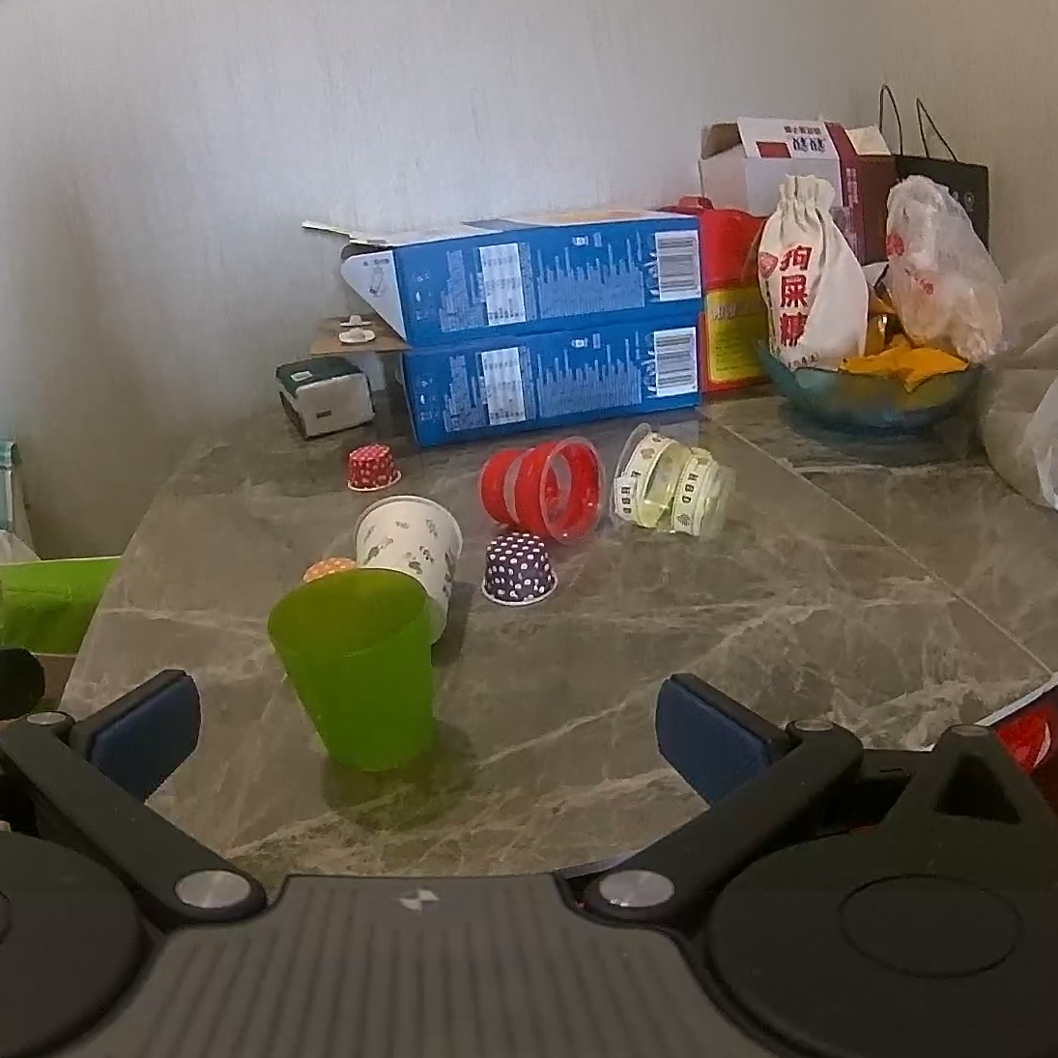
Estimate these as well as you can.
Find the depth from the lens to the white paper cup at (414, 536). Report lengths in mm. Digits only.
437
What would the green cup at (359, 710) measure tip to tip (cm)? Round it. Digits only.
10
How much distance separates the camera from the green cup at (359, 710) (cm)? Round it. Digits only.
32
